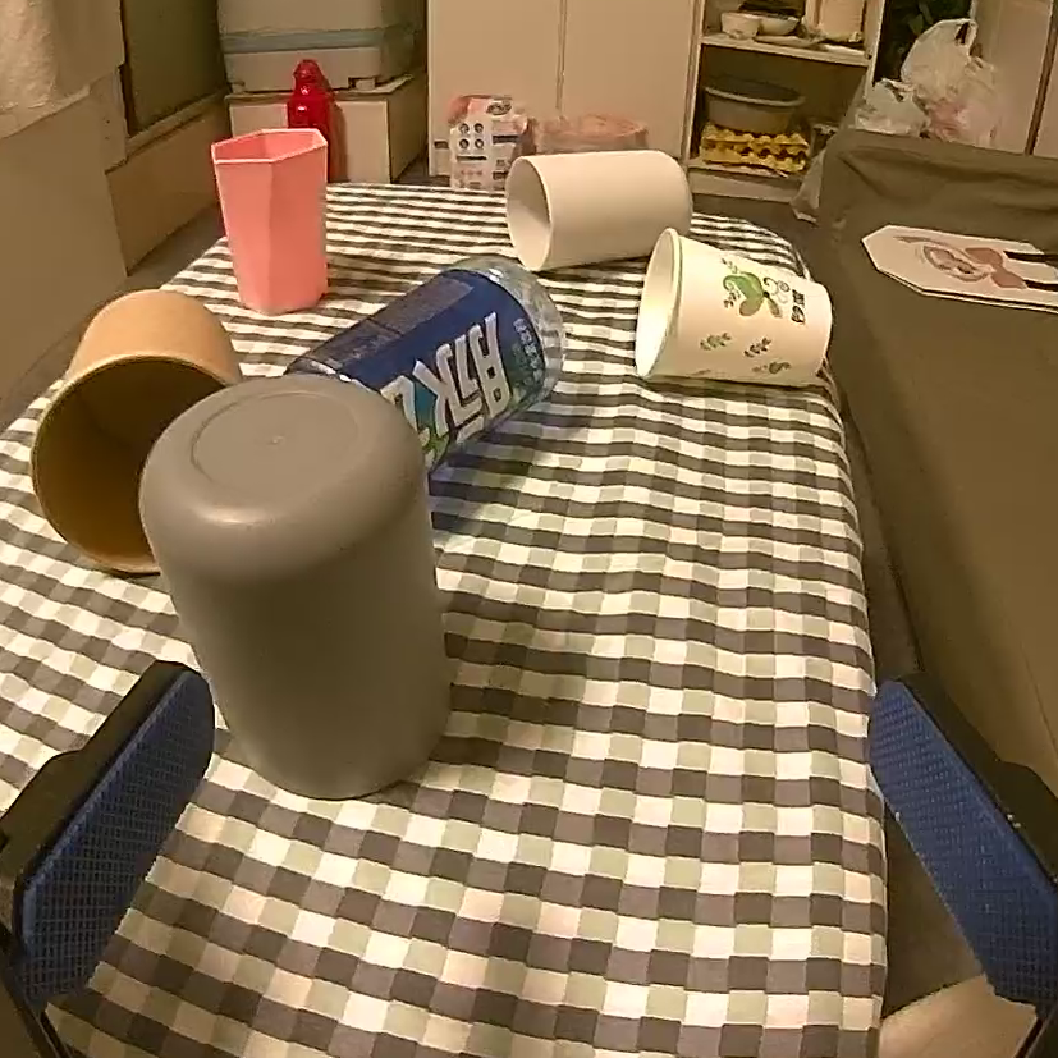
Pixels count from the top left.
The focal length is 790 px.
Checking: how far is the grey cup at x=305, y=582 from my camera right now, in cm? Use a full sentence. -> The grey cup at x=305, y=582 has a depth from the camera of 15.6 centimetres.
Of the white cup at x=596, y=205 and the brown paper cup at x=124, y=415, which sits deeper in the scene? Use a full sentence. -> Looking at the white cup at x=596, y=205 and the brown paper cup at x=124, y=415, the one further back is the white cup.
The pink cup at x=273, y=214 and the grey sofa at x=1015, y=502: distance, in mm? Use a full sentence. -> Going straight from the pink cup at x=273, y=214 to the grey sofa at x=1015, y=502 covers 643 millimetres.
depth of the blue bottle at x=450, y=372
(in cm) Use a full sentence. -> The blue bottle at x=450, y=372 appears at a camera distance of 28.4 centimetres.
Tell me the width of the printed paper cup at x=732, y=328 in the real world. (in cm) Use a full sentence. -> A gripper closing on the printed paper cup at x=732, y=328 needs an opening of about 6.0 centimetres.
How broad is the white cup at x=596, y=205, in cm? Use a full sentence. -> The width across the white cup at x=596, y=205 works out to 7.0 centimetres.
